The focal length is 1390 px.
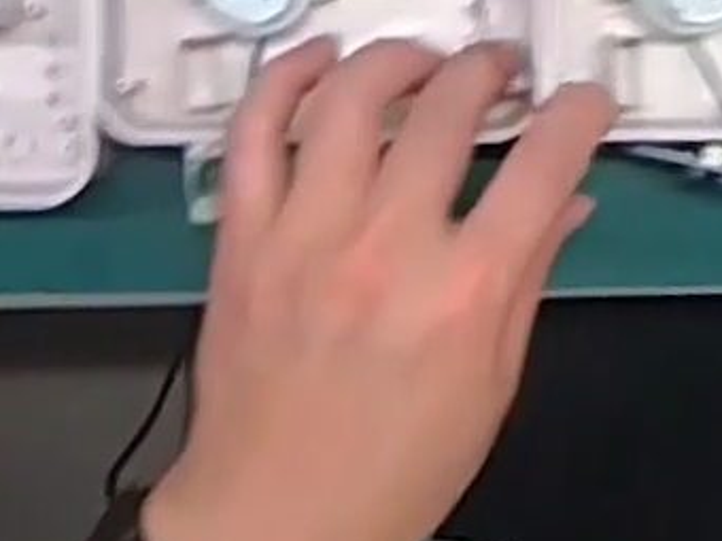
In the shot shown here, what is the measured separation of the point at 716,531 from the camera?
51.9 centimetres

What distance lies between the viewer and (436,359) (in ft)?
1.129

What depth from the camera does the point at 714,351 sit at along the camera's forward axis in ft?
1.713

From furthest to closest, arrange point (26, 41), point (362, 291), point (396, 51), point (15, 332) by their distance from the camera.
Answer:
1. point (15, 332)
2. point (26, 41)
3. point (396, 51)
4. point (362, 291)

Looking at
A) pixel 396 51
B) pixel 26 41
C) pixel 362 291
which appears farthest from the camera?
pixel 26 41

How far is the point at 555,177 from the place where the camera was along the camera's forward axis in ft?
1.147

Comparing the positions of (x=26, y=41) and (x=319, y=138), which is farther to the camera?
(x=26, y=41)

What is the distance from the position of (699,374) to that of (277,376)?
0.760ft

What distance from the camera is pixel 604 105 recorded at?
381 millimetres

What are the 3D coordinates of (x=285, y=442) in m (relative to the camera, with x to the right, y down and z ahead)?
(-0.018, 0.041, 0.345)

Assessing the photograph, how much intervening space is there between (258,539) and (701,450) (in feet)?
0.764

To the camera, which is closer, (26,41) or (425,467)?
(425,467)

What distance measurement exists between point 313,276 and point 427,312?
0.099 feet

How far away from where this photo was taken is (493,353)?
352 millimetres

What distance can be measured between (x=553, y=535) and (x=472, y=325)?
210mm

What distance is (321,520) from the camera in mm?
348

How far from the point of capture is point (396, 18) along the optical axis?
41.9 centimetres

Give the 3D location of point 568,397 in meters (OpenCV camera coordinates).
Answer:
(0.079, 0.049, 0.533)

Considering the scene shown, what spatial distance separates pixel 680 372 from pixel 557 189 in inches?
7.78

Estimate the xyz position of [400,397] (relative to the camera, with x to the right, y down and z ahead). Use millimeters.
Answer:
(10, 31, 345)

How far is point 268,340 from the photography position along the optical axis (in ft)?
1.142

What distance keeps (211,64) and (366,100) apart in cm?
8.1

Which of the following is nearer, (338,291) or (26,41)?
(338,291)
